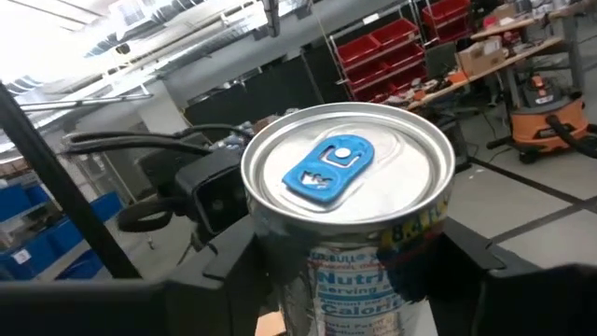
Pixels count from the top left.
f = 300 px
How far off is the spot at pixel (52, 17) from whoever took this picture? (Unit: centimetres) Around 315.7 cm.
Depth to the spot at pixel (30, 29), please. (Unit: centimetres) Around 312.3 cm.
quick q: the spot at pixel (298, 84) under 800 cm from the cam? Yes.
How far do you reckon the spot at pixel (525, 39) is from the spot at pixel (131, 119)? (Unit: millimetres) Around 5494 mm.
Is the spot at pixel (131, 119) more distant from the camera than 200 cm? Yes.
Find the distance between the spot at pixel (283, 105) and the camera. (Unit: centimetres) Around 459.5 cm.
